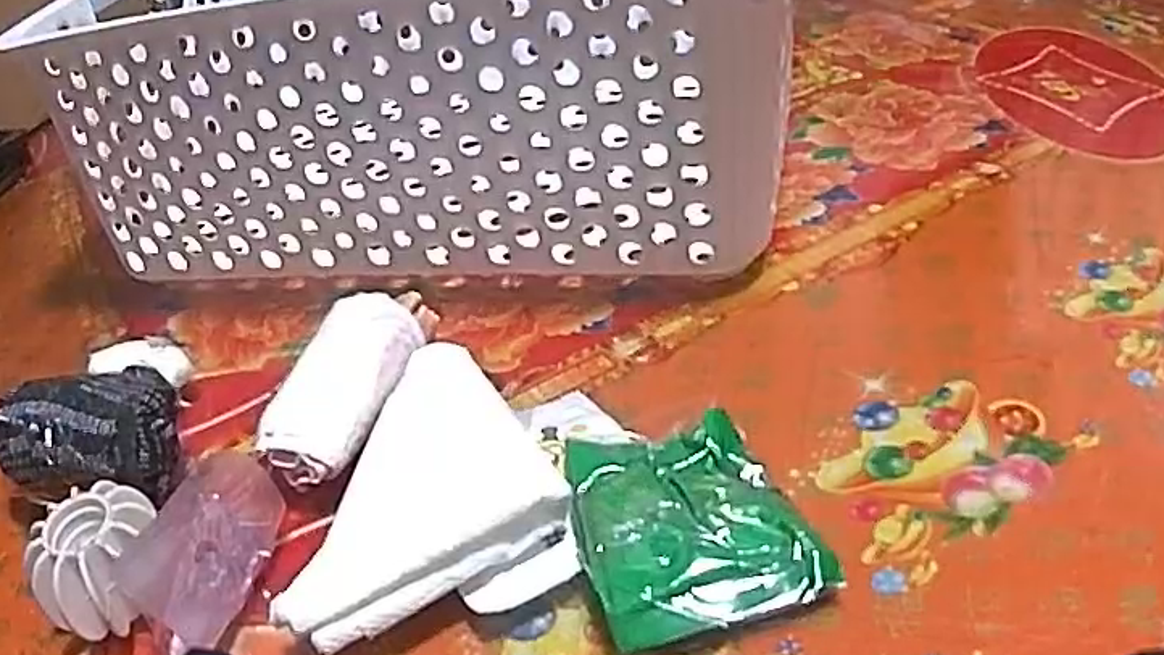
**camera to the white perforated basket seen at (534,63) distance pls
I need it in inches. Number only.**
11

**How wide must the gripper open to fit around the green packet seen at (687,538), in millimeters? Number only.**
52

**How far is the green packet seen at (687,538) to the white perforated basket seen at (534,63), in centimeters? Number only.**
14

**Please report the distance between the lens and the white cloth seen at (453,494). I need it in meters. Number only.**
0.24

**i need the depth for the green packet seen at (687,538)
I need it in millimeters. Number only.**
237

